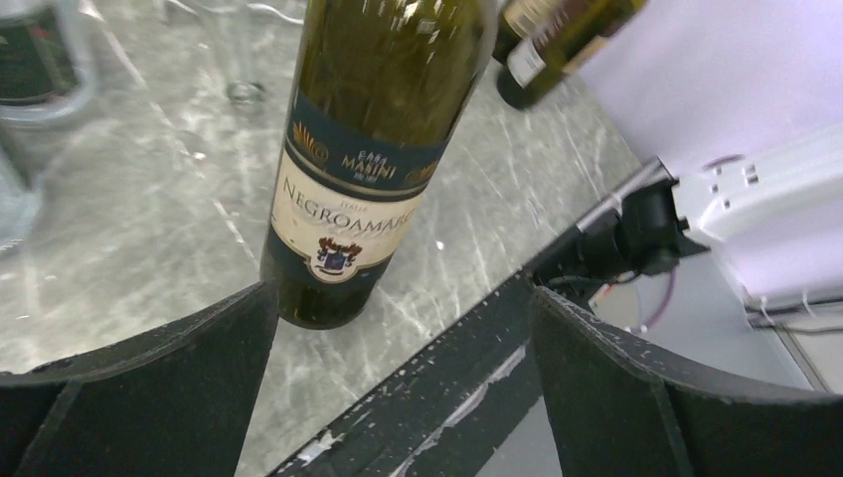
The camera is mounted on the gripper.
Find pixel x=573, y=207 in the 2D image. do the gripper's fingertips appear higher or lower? In the 2D image, the gripper's fingertips appear lower than pixel x=573, y=207.
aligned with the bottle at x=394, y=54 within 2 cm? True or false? false
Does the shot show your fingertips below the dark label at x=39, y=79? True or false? True.
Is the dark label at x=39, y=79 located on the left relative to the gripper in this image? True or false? true
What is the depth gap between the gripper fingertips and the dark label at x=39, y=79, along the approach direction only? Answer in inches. 7.1 in more.
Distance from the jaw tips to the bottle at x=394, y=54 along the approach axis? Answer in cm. About 6.6 cm along the axis.
